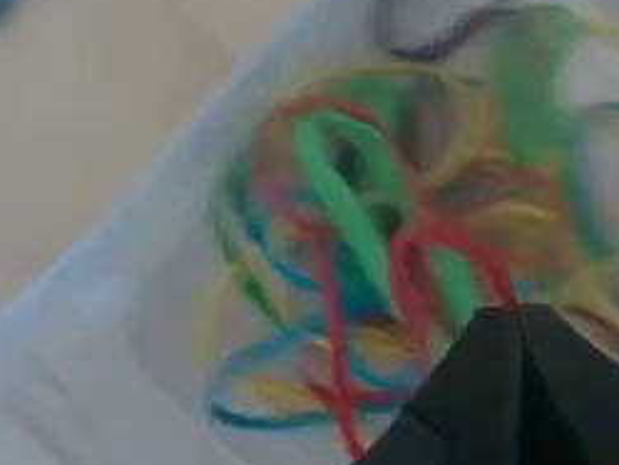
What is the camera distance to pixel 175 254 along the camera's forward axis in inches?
8.67

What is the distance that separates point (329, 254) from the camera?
208mm

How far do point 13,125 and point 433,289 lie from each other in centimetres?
11.7

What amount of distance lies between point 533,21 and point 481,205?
0.160 ft

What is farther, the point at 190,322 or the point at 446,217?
the point at 190,322

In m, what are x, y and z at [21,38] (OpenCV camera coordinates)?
(-0.073, -0.050, 0.216)

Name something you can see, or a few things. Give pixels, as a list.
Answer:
- red band (428,272)

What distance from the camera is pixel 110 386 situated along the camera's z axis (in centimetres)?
22.9

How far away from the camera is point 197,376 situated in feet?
0.738

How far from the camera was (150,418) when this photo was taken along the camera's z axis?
0.751 feet

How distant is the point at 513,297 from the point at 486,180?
0.102 feet

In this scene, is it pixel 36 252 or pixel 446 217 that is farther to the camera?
pixel 36 252

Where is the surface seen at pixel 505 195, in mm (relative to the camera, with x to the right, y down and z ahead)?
(51, -10, 202)

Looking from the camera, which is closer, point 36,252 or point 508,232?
point 508,232

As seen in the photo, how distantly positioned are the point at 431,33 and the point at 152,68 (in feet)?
0.237

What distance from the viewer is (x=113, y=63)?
0.214m

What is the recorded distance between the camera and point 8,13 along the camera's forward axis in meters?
0.216

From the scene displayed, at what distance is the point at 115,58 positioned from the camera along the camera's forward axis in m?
0.214
